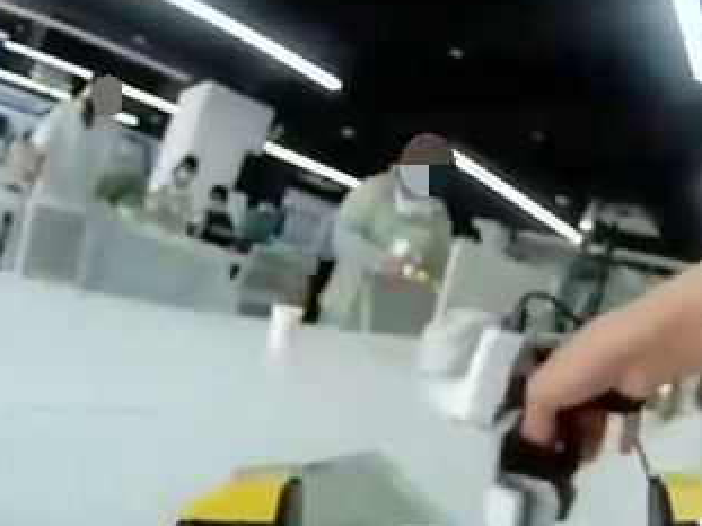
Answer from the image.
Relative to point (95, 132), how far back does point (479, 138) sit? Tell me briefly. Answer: 262cm.
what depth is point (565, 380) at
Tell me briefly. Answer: About 24cm.
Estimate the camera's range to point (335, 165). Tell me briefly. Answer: The depth is 537cm.
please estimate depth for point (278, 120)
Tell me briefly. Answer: Somewhere near 555cm.
